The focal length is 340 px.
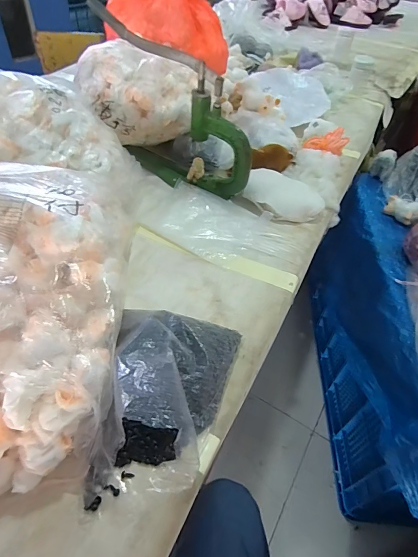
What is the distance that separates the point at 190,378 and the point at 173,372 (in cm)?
5.9

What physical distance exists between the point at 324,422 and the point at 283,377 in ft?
0.641

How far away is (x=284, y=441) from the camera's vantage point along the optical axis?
108.1 cm

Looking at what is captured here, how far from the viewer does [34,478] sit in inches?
13.36

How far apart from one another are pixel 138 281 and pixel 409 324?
61.7 centimetres

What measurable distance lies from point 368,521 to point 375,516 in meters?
0.029

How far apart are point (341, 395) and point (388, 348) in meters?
0.356

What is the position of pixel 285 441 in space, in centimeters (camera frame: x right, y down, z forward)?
(24.3, 51.9, 108.3)

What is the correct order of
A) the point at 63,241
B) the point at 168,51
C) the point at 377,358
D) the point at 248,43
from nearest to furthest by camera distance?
1. the point at 63,241
2. the point at 168,51
3. the point at 377,358
4. the point at 248,43

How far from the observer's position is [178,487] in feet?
1.210

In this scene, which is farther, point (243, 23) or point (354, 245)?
point (243, 23)

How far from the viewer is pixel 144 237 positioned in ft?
2.195

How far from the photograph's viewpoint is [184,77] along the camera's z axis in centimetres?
79.7

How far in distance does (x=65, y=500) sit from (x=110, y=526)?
5.5cm

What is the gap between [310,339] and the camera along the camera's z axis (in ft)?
4.343

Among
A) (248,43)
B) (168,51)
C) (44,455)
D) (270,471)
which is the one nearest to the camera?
(44,455)

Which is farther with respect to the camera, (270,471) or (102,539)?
(270,471)

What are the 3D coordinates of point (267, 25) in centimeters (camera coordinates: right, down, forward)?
(26.4, -114.2, 153.1)

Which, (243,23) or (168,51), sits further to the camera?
(243,23)

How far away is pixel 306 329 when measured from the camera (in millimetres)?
1342

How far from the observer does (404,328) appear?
782mm

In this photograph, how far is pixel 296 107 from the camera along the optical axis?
103.4 centimetres

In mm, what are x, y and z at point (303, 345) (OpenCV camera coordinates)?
(364, 257, 1307)
